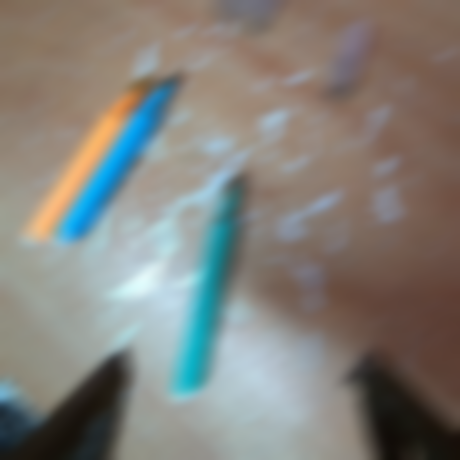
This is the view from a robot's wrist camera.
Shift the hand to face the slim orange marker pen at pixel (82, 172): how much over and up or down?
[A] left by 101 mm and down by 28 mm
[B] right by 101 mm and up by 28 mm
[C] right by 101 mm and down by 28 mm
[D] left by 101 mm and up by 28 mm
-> D
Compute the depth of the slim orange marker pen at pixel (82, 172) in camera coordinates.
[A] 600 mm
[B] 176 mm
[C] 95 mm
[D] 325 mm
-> B
